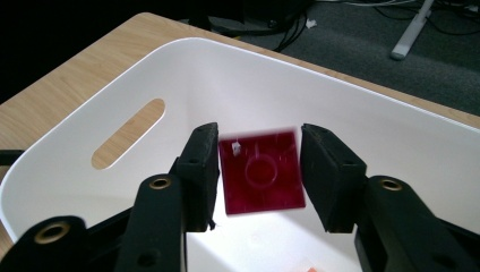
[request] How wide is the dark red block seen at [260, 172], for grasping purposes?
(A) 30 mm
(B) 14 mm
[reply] A
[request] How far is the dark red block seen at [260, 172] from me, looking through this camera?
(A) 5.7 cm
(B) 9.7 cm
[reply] B
